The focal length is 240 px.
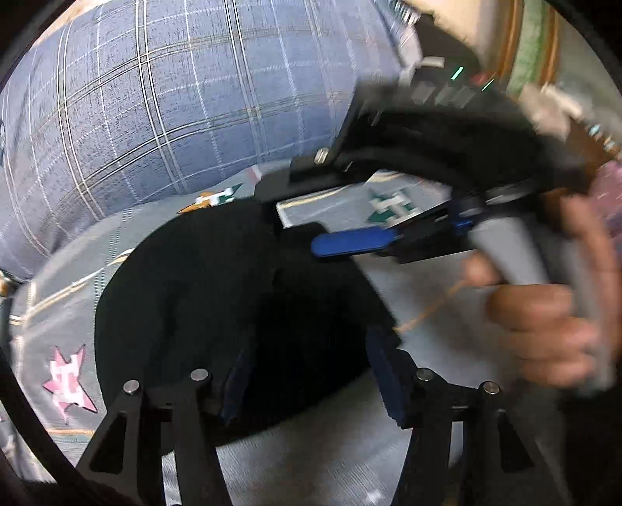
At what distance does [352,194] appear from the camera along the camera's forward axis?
0.327 metres

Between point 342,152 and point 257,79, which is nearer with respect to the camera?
point 342,152

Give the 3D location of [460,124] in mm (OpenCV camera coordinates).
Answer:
(59, -56, 67)

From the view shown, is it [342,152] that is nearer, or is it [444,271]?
[342,152]

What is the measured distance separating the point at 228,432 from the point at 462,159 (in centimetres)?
22.7

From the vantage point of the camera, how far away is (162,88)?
0.760ft

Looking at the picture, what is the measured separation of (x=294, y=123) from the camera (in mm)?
373

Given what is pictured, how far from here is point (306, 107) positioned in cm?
36.2

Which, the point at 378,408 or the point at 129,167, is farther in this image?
the point at 129,167

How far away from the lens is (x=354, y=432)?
0.157 m

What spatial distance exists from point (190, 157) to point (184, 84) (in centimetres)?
12.8

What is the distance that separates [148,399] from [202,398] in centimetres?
2.2

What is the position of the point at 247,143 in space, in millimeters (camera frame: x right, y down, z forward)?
(-106, -210, 358)

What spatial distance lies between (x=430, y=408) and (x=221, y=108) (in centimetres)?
42.2

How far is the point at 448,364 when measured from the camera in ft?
0.638

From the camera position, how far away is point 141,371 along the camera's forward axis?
5.12 inches

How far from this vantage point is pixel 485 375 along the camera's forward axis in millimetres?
187
